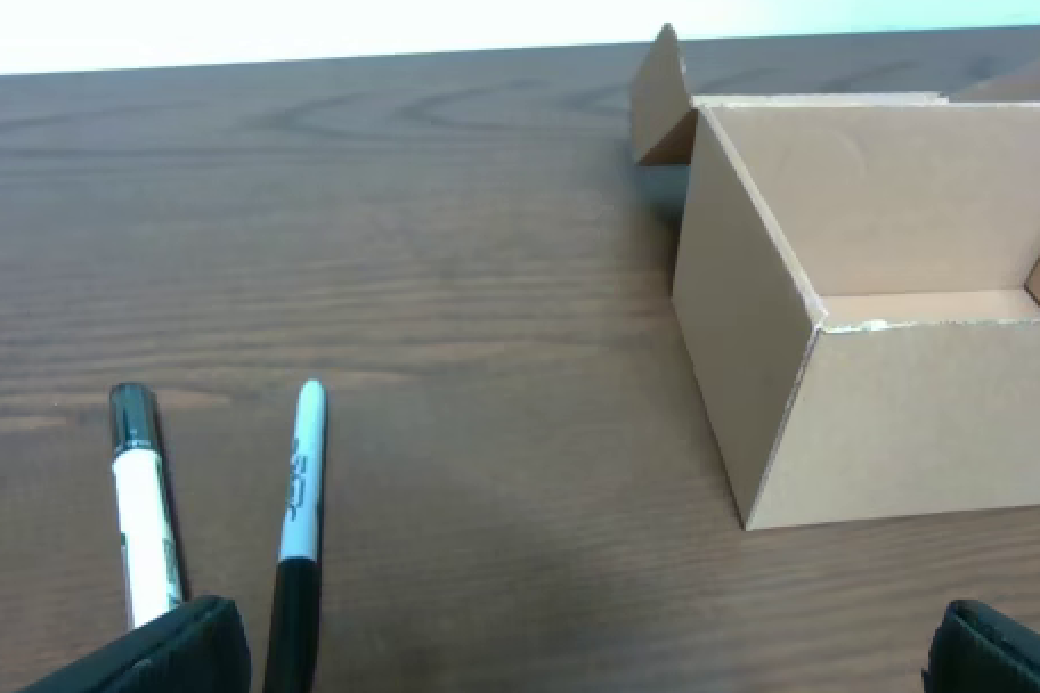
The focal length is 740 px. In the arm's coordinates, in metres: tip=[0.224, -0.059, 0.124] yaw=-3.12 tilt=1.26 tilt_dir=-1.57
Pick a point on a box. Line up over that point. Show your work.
Box: at (990, 283)
Spot straight below the gripper: below the picture
Gap right in the picture ≈ 0.220 m
Gap up in the picture ≈ 0.265 m
Picture right, in the arm's axes = (cos(yaw), sin(yaw)) = (cos(-3.12), sin(-3.12)) = (-1.000, -0.022)
Picture up, in the arm's axes = (-sin(yaw), cos(yaw)) = (0.022, -1.000)
Move = gap right * picture right + gap up * picture up = 0.220 * (-1.000, -0.022) + 0.265 * (0.022, -1.000) = (-0.214, -0.270) m
Target = tip + move = (0.224, -0.059) + (-0.214, -0.270) = (0.010, -0.329) m
Length of the move = sqrt((-0.214)^2 + (-0.270)^2) = 0.345 m
Lined up to begin with (within 0.02 m)? 0.345 >= 0.02, so no
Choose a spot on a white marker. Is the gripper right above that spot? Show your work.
White marker: at (149, 545)
Spot straight below the gripper: below the picture
Gap right in the picture ≈ -0.133 m
Gap up in the picture ≈ 0.088 m
Picture right, in the arm's axes = (cos(yaw), sin(yaw)) = (cos(-3.12), sin(-3.12)) = (-1.000, -0.022)
Picture up, in the arm's axes = (-sin(yaw), cos(yaw)) = (0.022, -1.000)
Move = gap right * picture right + gap up * picture up = -0.133 * (-1.000, -0.022) + 0.088 * (0.022, -1.000) = (0.135, -0.085) m
Target = tip + move = (0.224, -0.059) + (0.135, -0.085) = (0.359, -0.144) m
Length of the move = sqrt(0.135^2 + (-0.085)^2) = 0.160 m
Lined up (within 0.02 m)? 0.160 >= 0.02, so no
